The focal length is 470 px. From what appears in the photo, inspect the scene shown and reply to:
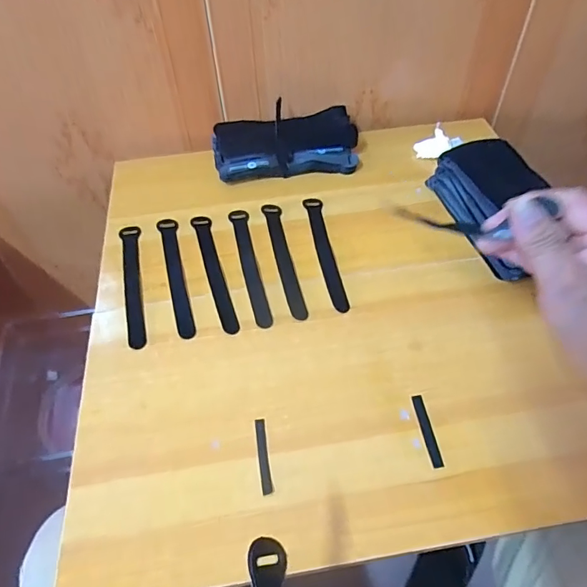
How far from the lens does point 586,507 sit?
15.74 inches

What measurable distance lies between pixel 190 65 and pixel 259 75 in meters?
0.10

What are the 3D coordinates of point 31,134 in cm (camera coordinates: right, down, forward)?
(-39.6, -24.0, 71.1)

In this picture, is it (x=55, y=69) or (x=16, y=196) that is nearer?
(x=55, y=69)

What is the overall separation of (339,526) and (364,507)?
2.6 cm

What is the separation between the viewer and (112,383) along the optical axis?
1.578 feet

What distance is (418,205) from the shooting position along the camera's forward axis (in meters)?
0.66

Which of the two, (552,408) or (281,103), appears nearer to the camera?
(552,408)

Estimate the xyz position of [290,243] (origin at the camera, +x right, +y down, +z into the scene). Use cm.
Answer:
(-0.4, -6.4, 60.2)

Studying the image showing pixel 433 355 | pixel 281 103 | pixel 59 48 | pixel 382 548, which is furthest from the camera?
pixel 281 103

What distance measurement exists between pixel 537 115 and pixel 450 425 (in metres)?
0.60

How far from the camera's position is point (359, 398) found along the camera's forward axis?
468 mm

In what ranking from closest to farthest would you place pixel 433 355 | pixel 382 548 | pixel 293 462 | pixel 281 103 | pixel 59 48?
pixel 382 548 < pixel 293 462 < pixel 433 355 < pixel 59 48 < pixel 281 103

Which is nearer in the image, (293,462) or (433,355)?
(293,462)

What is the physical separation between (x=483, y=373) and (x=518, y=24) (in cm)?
52.3

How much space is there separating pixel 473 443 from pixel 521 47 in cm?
59.6

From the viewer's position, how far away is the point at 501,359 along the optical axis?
47.5 centimetres

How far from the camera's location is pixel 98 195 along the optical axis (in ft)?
2.65

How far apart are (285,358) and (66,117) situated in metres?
0.51

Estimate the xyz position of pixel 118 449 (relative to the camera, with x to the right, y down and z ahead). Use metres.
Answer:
(-0.164, 0.146, 0.440)

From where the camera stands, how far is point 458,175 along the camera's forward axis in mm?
601

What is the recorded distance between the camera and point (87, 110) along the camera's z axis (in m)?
0.70

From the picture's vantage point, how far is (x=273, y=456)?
0.44 m
